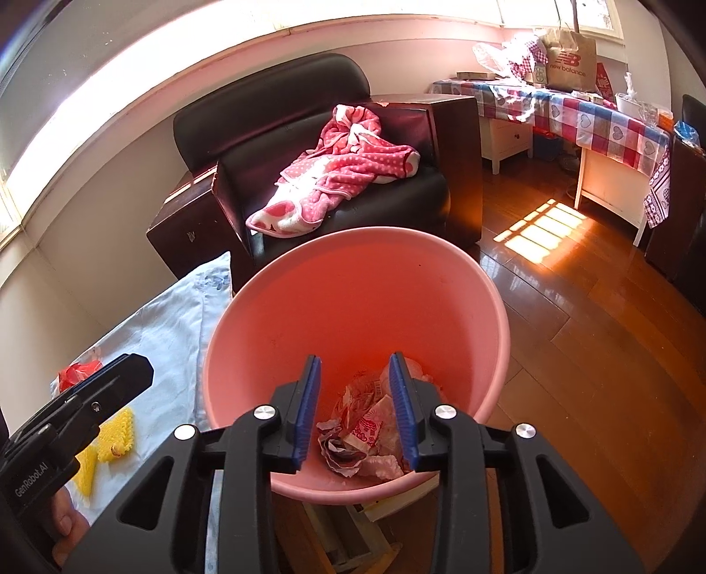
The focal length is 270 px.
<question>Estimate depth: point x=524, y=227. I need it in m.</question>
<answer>0.932 m</answer>
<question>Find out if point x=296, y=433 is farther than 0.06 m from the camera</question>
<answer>Yes</answer>
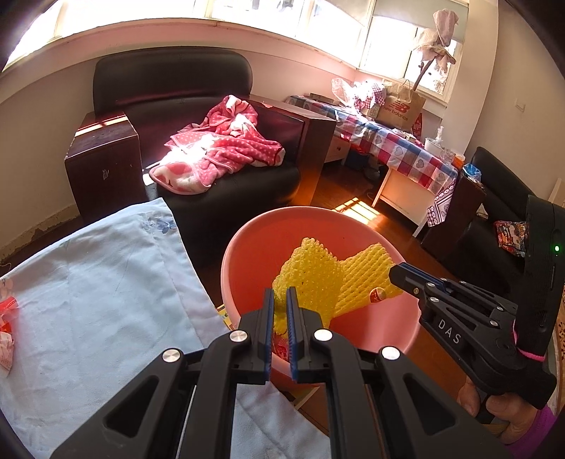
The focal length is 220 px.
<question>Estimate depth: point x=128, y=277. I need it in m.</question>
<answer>0.201 m</answer>
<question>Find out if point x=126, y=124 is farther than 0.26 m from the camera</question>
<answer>Yes</answer>
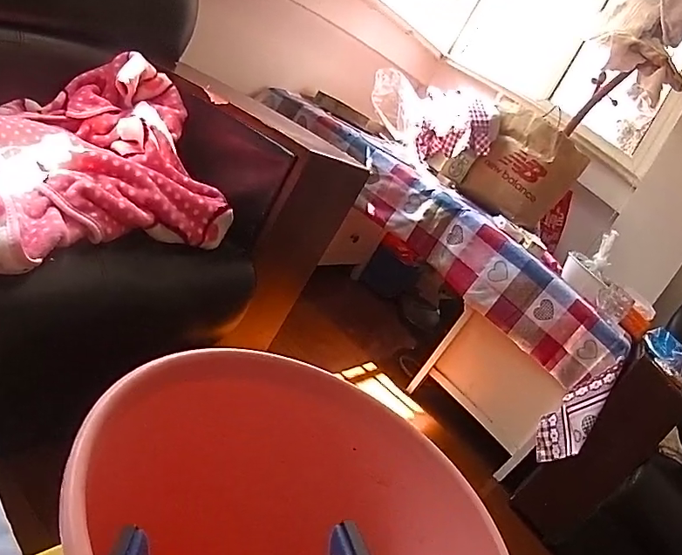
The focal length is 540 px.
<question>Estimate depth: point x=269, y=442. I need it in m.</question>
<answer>0.297 m</answer>
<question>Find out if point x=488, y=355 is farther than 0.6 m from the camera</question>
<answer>Yes</answer>
